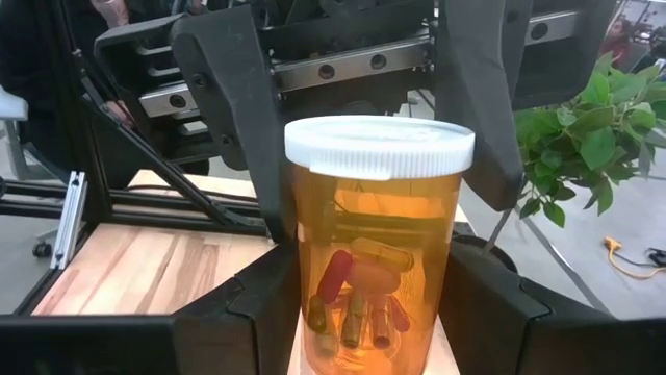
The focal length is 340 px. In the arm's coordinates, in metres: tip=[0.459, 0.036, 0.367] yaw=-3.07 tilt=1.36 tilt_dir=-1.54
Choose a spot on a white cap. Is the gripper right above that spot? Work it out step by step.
White cap: at (364, 147)
Where the gripper would land: (366, 247)
Error right in the picture ≈ -0.014 m
Error up in the picture ≈ -0.022 m (measured parallel to the ground, though from here the point appears above the landing spot)
Picture right, in the arm's axes = (cos(yaw), sin(yaw)) = (cos(-3.07), sin(-3.07)) = (-0.997, -0.072)
Picture up, in the arm's axes = (-sin(yaw), cos(yaw)) = (0.072, -0.997)
Move = error right * picture right + error up * picture up = -0.014 * (-0.997, -0.072) + (-0.022) * (0.072, -0.997) = (0.012, 0.023) m
New position = tip + move = (0.459, 0.036) + (0.012, 0.023) = (0.471, 0.059) m
Distance to move = sqrt(0.012^2 + 0.023^2) = 0.026 m
Lined up (within 0.02 m)? 0.026 >= 0.02, so no
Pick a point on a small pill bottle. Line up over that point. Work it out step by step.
Small pill bottle: at (380, 165)
Where the gripper would land: (366, 247)
Error right in the picture ≈ -0.011 m (measured parallel to the ground, though from here the point appears right of the landing spot)
Error up in the picture ≈ -0.023 m (measured parallel to the ground, though from here the point appears above the landing spot)
Picture right, in the arm's axes = (cos(yaw), sin(yaw)) = (cos(-3.07), sin(-3.07)) = (-0.997, -0.072)
Picture up, in the arm's axes = (-sin(yaw), cos(yaw)) = (0.072, -0.997)
Move = error right * picture right + error up * picture up = -0.011 * (-0.997, -0.072) + (-0.023) * (0.072, -0.997) = (0.009, 0.024) m
New position = tip + move = (0.459, 0.036) + (0.009, 0.024) = (0.468, 0.060) m
Distance to move = sqrt(0.009^2 + 0.024^2) = 0.026 m
Lined up to begin with (within 0.02 m)? 0.026 >= 0.02, so no
